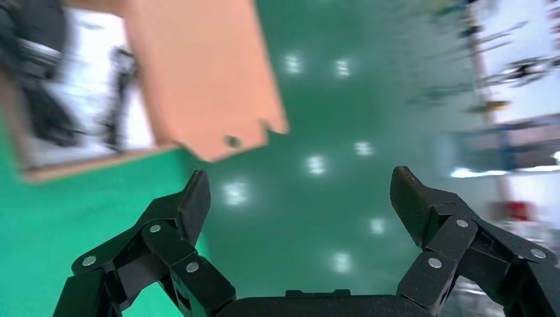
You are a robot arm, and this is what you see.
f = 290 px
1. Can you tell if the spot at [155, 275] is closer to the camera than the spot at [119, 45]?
Yes
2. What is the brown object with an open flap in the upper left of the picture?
It is an open cardboard box.
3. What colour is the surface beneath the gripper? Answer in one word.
Green
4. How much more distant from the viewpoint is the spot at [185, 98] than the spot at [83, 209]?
The depth gap between the spot at [83, 209] and the farther spot at [185, 98] is 6.1cm.
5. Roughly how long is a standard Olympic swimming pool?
A standard Olympic swimming pool is 50 metres long.
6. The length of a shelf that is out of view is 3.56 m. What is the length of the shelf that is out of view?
3.56 m
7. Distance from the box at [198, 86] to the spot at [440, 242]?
Between the spot at [440, 242] and the box at [198, 86], the distance is 41.6cm.
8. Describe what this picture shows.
Two black gripper fingers reach over a shiny green surface, with an open cardboard box holding dark items at the upper left and blurry clutter along the right side.
